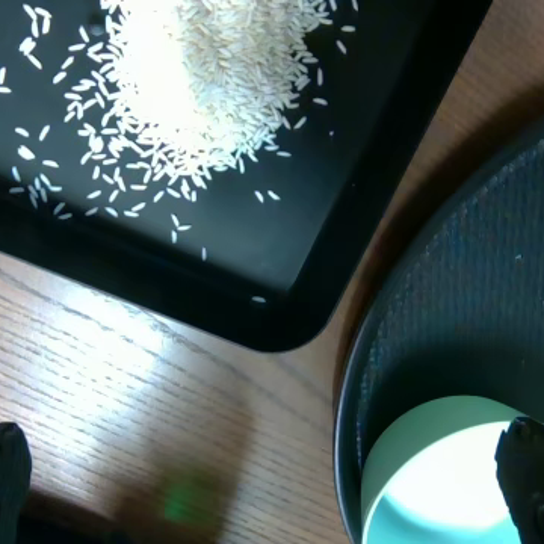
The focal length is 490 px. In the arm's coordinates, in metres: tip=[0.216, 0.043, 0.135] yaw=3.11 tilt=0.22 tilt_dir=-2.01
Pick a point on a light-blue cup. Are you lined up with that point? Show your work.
Light-blue cup: at (434, 503)
Where the gripper would land: (236, 266)
Error right in the image ≈ 0.108 m
Error up in the image ≈ -0.136 m
Image right, in the arm's axes = (cos(yaw), sin(yaw)) = (cos(3.11), sin(3.11)) = (-1.000, 0.032)
Image up, in the arm's axes = (-sin(yaw), cos(yaw)) = (-0.032, -1.000)
Move = error right × image right + error up × image up = 0.108 × (-1.000, 0.032) + (-0.136) × (-0.032, -1.000) = (-0.104, 0.139) m
Target = tip + move = (0.216, 0.043) + (-0.104, 0.139) = (0.112, 0.182) m
Distance to move = √((-0.104)² + 0.139²) = 0.174 m
Lined up (within 0.02 m)? 0.174 ≥ 0.02, so no
